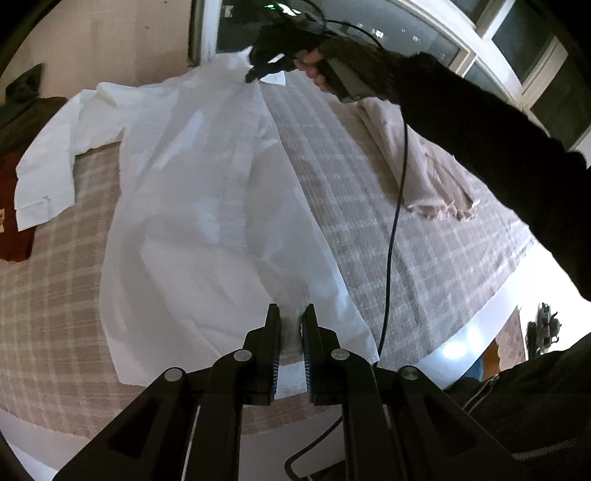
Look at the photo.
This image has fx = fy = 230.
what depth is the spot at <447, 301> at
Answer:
Approx. 26.0 cm.
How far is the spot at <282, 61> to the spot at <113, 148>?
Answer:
Approx. 26.6 cm.
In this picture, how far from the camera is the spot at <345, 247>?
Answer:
Approx. 25.2 cm.
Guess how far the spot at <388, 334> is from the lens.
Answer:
Approx. 22.2 cm.
